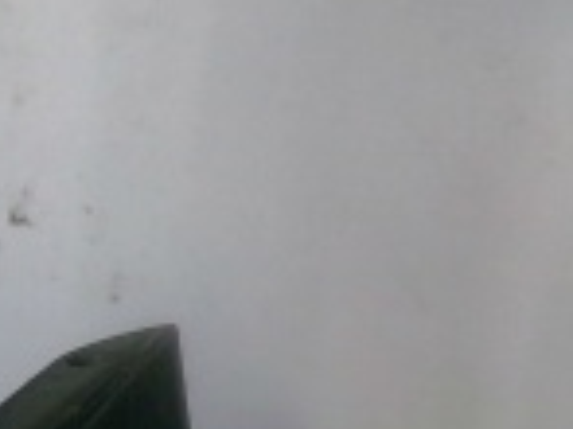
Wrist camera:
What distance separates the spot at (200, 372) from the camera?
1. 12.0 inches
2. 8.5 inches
1
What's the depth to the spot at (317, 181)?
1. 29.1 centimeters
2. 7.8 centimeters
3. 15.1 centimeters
1
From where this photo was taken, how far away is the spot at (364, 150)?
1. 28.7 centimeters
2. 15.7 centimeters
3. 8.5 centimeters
1
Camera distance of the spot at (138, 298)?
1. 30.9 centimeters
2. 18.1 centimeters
1
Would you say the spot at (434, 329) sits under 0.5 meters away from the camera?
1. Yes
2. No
1
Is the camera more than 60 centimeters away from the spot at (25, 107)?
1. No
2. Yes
1
